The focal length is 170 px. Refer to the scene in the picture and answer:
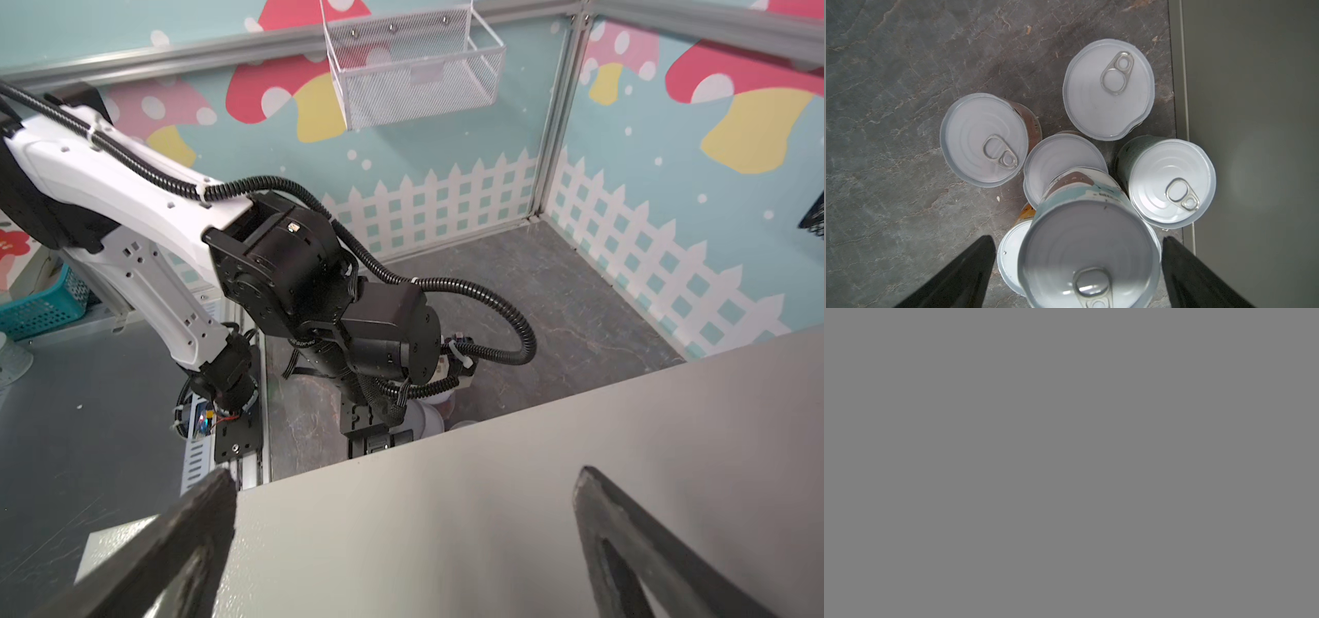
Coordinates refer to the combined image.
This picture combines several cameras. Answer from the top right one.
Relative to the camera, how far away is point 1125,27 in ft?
0.628

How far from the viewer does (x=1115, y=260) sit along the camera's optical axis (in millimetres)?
80

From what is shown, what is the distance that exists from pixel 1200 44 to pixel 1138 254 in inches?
6.83

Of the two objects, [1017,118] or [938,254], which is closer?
[1017,118]

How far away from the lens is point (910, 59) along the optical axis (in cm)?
19.7

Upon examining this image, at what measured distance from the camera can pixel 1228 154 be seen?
0.462 feet

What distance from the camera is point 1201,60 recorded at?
15.6cm

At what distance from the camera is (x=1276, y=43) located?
0.098 m

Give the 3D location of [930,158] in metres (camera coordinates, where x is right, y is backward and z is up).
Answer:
(-0.178, -0.212, -0.011)

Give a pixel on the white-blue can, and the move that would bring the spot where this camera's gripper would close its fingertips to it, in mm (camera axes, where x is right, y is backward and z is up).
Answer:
(1089, 253), offset (7, 14, 5)

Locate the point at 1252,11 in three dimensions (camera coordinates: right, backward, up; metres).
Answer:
(0.111, -0.109, 0.081)

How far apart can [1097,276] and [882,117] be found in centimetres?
28.7

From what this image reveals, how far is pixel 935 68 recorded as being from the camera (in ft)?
0.651

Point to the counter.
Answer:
[1253, 133]

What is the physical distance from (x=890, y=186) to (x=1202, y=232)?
0.374m

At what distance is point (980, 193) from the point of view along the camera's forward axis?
21.7 cm

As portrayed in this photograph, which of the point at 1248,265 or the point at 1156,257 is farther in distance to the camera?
the point at 1248,265

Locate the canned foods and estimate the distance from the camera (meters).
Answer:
(1108, 90), 0.141 meters

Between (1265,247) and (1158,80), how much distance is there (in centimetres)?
16.3

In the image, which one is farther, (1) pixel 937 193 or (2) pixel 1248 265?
(1) pixel 937 193
